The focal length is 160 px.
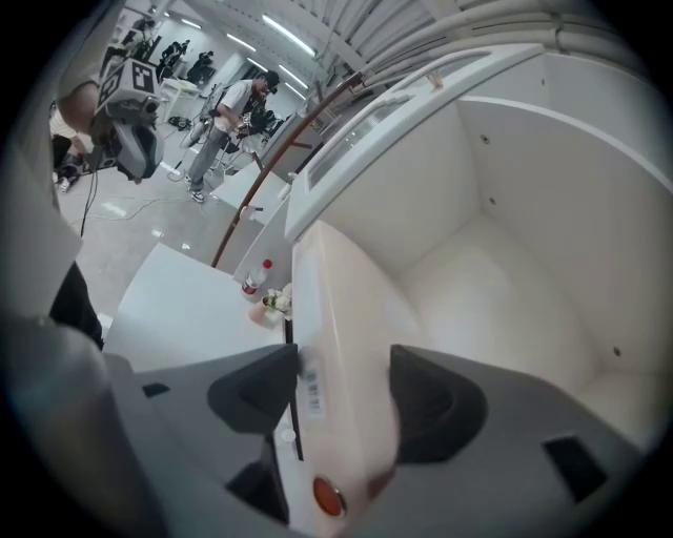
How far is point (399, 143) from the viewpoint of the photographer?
6.10 inches

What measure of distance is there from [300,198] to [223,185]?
3.864 ft

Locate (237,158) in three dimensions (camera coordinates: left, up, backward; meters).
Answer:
(1.865, 1.963, -2.219)

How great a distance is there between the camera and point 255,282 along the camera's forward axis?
1.928ft

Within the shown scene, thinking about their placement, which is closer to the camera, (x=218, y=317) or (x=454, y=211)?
(x=454, y=211)

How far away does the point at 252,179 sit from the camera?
4.350 feet

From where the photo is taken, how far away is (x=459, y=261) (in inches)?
10.27

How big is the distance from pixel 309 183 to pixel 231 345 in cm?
59.4

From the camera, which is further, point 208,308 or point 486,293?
point 208,308

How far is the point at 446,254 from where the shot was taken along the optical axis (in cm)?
28.2

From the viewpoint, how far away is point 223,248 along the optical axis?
818 mm

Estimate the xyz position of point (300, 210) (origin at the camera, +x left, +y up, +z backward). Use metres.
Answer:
(0.061, 0.084, -0.226)

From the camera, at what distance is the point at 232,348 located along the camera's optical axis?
18.61 inches

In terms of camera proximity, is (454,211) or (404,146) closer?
(404,146)

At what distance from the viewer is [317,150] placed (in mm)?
1983

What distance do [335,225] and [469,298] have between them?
256 millimetres

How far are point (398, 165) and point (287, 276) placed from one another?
2.099 feet
